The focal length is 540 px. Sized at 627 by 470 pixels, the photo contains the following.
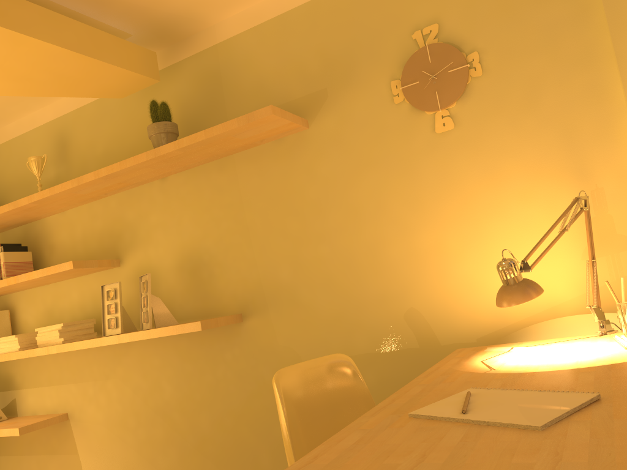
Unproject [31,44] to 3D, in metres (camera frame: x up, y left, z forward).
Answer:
(0.75, 1.11, 2.13)

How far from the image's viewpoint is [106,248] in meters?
3.02

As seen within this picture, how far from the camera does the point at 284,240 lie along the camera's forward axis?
248cm

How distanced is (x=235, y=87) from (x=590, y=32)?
153cm

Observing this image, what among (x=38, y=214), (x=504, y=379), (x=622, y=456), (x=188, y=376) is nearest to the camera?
(x=622, y=456)

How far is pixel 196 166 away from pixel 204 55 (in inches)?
21.9

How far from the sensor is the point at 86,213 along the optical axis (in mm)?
3107

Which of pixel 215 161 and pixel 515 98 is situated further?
pixel 215 161

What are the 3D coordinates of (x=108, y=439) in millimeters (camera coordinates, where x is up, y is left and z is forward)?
(-1125, 1132, 2992)

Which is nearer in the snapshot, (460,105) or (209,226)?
(460,105)

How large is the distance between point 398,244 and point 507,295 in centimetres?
71

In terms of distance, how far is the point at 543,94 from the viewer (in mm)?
1968

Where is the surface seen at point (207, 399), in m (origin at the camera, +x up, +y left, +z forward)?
(-0.81, 0.52, 2.67)

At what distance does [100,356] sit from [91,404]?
11.3 inches

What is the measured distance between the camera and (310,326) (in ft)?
7.89

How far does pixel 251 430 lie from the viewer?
8.35 ft

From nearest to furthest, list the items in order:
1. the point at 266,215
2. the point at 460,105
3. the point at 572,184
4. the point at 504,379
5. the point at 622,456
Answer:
the point at 622,456, the point at 504,379, the point at 572,184, the point at 460,105, the point at 266,215

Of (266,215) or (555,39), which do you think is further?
(266,215)

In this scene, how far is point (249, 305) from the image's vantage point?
8.41ft

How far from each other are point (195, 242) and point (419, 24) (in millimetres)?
1452

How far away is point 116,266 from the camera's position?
2.94m

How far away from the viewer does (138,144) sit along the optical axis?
2922 millimetres

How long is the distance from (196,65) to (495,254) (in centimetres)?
173
